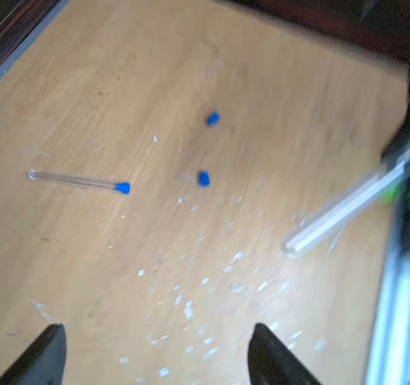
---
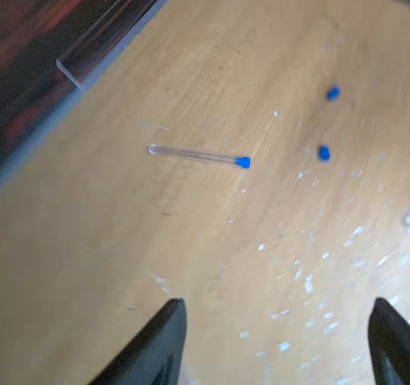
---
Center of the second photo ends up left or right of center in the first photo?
Left
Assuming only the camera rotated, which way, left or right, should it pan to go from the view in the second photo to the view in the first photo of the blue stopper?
Right
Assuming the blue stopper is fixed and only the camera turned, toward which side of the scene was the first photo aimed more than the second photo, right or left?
Right
